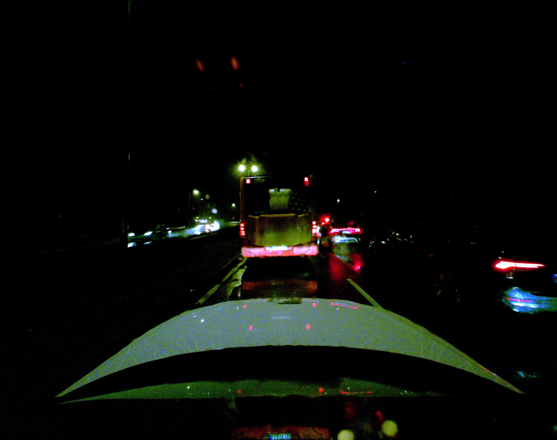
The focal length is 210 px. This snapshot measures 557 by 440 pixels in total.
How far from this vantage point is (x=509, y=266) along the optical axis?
2826mm

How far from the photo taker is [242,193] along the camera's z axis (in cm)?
667

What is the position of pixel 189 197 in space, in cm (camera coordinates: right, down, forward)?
(-2425, -556, 5460)

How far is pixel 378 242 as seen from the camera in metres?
6.19

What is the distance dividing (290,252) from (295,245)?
27cm

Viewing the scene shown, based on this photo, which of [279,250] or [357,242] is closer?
[279,250]

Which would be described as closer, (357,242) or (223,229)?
(357,242)

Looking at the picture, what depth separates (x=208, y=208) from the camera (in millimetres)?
68749

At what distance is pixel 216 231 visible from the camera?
1323 cm

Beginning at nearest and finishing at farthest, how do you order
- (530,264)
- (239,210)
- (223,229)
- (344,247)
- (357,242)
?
(530,264) → (239,210) → (344,247) → (357,242) → (223,229)

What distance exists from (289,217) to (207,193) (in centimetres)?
6445

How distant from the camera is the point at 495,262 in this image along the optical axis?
287cm

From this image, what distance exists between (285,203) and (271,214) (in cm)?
57

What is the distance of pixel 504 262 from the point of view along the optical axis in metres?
2.81

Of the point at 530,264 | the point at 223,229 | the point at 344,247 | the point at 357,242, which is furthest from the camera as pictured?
the point at 223,229

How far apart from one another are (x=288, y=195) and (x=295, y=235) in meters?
1.27

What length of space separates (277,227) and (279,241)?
0.44 meters

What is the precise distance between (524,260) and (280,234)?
200 inches

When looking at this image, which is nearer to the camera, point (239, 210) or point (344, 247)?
point (239, 210)

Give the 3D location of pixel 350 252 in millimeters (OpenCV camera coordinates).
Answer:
(3078, 1522, 9378)

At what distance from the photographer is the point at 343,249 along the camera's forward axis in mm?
9601

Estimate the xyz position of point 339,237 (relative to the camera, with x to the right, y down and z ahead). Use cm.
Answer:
(301, 96, 1094)

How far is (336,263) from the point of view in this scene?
282 inches
